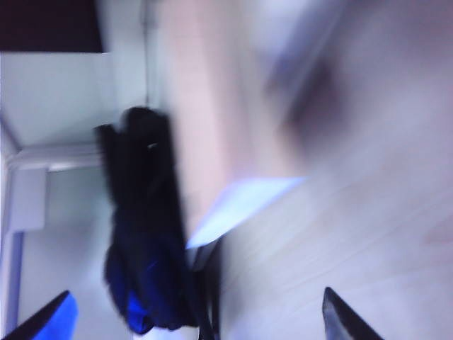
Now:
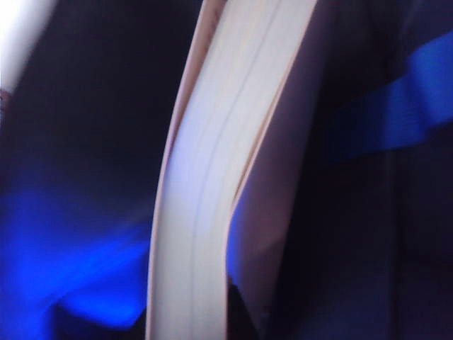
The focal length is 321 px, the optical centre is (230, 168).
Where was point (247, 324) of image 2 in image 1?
on the gripper
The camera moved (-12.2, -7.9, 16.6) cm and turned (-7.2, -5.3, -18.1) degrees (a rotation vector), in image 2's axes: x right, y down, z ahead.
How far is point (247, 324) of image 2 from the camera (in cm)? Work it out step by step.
Match in image 1: it moves with the camera, so can't triangulate
Depth ≈ 8.1 cm
